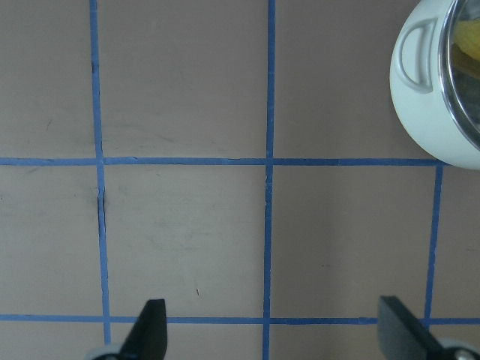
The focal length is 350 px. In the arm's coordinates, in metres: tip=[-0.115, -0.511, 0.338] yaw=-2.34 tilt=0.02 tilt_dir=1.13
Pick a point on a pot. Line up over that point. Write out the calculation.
Pot: pixel (436, 58)
Where the gripper would land: (254, 195)
Gap right in the picture ≈ 0.181 m
Gap up in the picture ≈ 0.158 m
Picture right, in the arm's axes = (cos(yaw), sin(yaw)) = (cos(-2.34), sin(-2.34)) = (-0.696, -0.718)
Picture up, in the arm's axes = (-sin(yaw), cos(yaw)) = (0.718, -0.696)
Move = gap right × picture right + gap up × picture up = 0.181 × (-0.696, -0.718) + 0.158 × (0.718, -0.696) = (-0.013, -0.240) m
Goal = tip + move = (-0.115, -0.511) + (-0.013, -0.240) = (-0.128, -0.751) m
Length of the move = √((-0.013)² + (-0.240)²) = 0.240 m
Already lined up (within 0.02 m)? 0.240 ≥ 0.02, so no
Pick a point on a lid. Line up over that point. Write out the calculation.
Lid: pixel (459, 54)
Where the gripper would land: (254, 195)
Gap right in the picture ≈ 0.249 m
Gap up in the picture ≈ 0.178 m
Picture right, in the arm's axes = (cos(yaw), sin(yaw)) = (cos(-2.34), sin(-2.34)) = (-0.696, -0.718)
Picture up, in the arm's axes = (-sin(yaw), cos(yaw)) = (0.718, -0.696)
Move = gap right × picture right + gap up × picture up = 0.249 × (-0.696, -0.718) + 0.178 × (0.718, -0.696) = (-0.045, -0.303) m
Goal = tip + move = (-0.115, -0.511) + (-0.045, -0.303) = (-0.160, -0.814) m
Length of the move = √((-0.045)² + (-0.303)²) = 0.306 m
Already lined up (within 0.02 m)? 0.306 ≥ 0.02, so no
